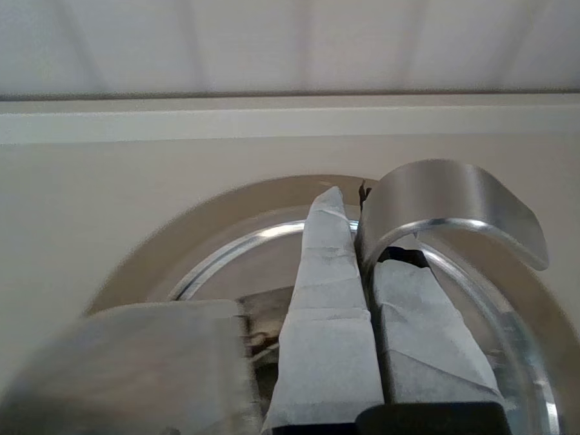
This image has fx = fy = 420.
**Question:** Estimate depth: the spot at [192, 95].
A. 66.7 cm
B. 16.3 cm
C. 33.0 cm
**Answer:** C

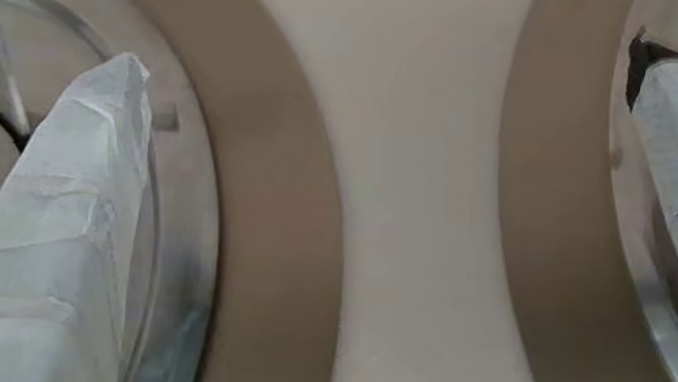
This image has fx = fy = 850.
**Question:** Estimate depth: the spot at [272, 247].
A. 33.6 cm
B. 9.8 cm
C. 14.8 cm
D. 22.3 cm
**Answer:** D

